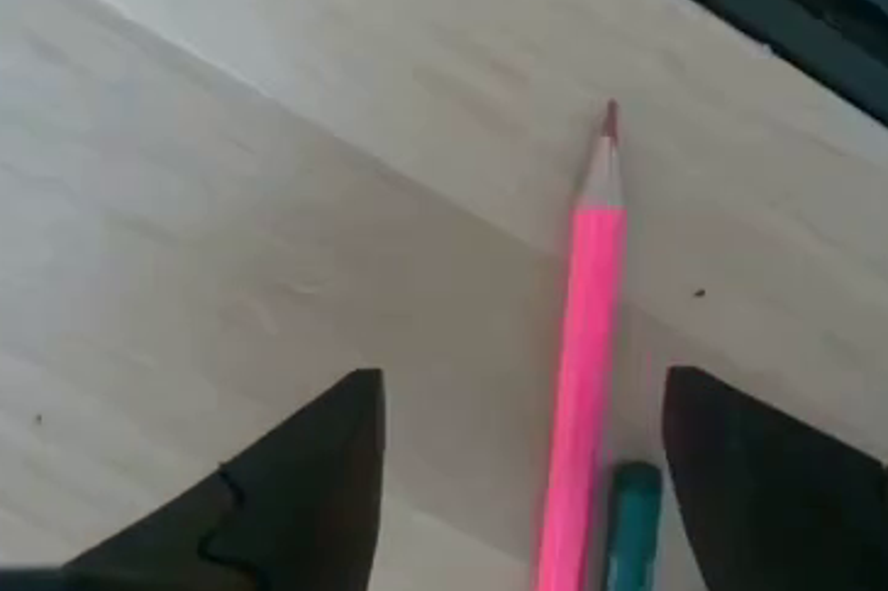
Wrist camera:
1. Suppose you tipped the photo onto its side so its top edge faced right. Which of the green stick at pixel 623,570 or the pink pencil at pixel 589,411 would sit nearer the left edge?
the green stick
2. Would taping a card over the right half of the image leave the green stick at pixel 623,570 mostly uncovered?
no
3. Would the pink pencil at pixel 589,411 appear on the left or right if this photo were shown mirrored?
left
